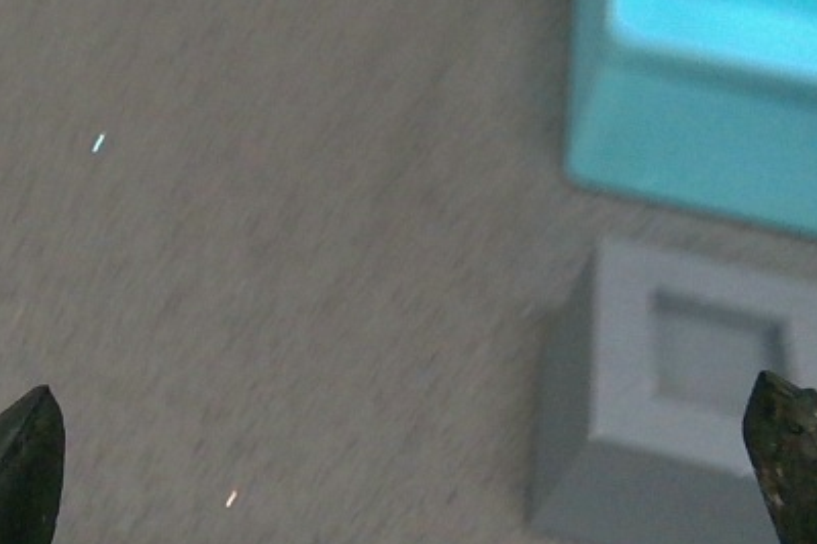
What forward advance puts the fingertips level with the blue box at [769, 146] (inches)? 11.3 in ahead.
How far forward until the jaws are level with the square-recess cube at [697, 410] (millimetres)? Close to 136 mm.
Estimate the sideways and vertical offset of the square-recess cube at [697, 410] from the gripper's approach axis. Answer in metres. You'd move 0.120 m right and 0.118 m down.
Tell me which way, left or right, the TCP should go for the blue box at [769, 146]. Right, as far as I can tell.
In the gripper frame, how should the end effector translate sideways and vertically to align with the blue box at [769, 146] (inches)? Move 8.2 in right and 3.2 in down.
